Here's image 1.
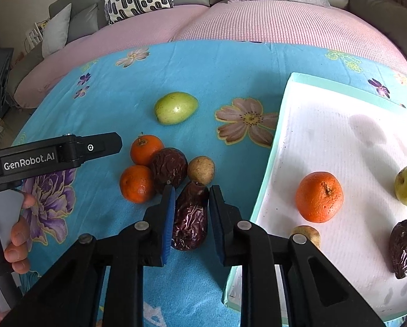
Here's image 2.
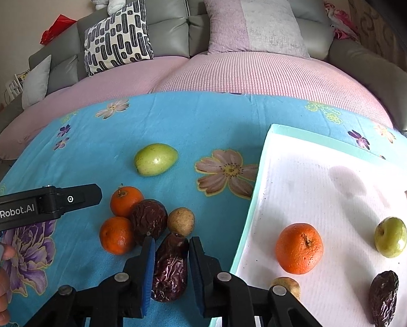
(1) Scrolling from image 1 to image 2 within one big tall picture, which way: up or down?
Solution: up
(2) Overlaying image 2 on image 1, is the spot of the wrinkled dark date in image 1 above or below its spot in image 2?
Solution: above
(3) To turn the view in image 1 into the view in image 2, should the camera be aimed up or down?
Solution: up
